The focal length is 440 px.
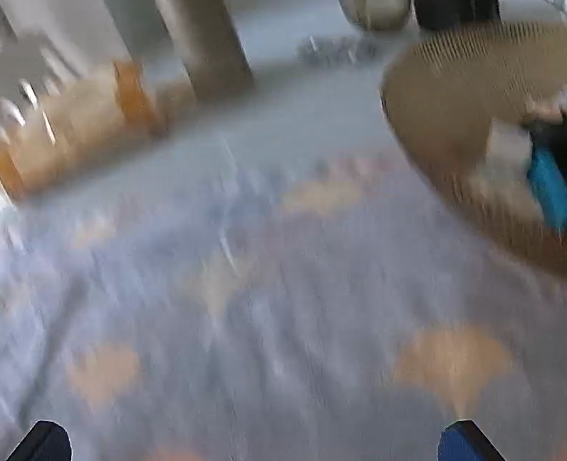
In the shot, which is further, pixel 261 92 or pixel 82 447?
pixel 261 92

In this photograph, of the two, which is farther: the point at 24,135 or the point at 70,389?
the point at 24,135

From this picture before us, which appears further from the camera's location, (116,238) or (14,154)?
(14,154)

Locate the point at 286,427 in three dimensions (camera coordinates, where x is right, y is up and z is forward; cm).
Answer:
(0.2, -8.8, 18.4)

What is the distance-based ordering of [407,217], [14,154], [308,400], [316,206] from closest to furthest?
1. [308,400]
2. [407,217]
3. [316,206]
4. [14,154]

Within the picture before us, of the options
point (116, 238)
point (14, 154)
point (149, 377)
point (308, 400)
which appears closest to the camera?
point (308, 400)

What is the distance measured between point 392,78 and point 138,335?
0.720 feet

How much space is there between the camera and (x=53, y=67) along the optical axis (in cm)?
76.2

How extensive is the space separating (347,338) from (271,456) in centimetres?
7.0

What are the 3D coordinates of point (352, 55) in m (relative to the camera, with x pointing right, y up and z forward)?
(0.081, 0.206, 0.483)

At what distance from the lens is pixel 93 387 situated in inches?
8.92

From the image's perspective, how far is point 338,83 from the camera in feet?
1.451

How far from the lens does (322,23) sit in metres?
0.628

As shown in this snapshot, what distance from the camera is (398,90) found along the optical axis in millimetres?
255

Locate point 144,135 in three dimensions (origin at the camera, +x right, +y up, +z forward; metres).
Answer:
(-0.144, 0.103, 0.443)

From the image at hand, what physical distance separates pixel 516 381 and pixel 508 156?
5.53 inches

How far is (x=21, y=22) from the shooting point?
0.765 m

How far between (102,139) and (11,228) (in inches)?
5.30

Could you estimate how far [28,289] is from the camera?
0.311 m

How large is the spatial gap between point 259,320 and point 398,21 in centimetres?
46.1

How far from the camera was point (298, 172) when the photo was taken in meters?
0.327

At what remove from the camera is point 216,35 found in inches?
17.25

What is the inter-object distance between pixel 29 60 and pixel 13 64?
46 millimetres
